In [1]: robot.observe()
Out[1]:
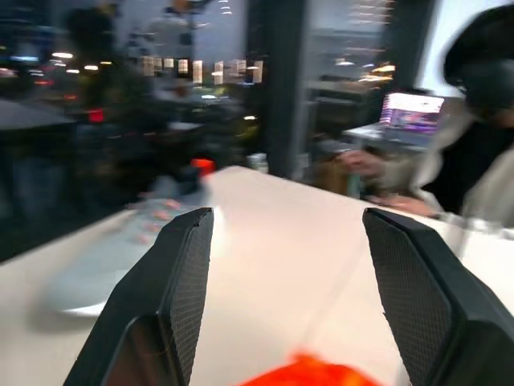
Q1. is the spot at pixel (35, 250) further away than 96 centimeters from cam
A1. Nope.

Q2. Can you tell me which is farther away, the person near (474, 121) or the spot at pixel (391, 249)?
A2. The person near (474, 121) is more distant.

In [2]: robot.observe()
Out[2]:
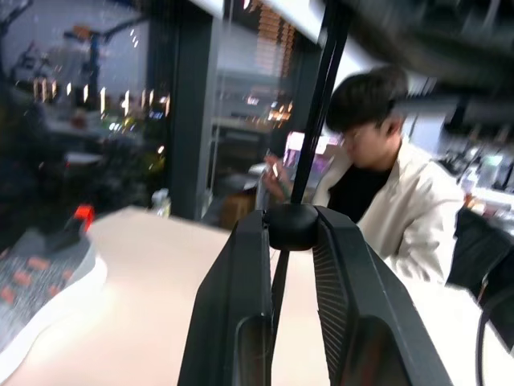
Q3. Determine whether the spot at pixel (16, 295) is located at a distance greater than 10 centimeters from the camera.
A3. Yep.

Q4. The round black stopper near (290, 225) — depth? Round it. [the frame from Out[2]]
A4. It's about 10 centimeters away.

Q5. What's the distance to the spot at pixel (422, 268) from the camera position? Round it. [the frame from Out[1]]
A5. Close to 7 centimeters.

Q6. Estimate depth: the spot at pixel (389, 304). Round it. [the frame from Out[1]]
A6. Depth: 8 centimeters.

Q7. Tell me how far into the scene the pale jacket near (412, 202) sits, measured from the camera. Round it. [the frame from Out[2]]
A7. I'd estimate 76 centimeters.

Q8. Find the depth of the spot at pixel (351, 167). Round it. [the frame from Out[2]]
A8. Estimated at 87 centimeters.

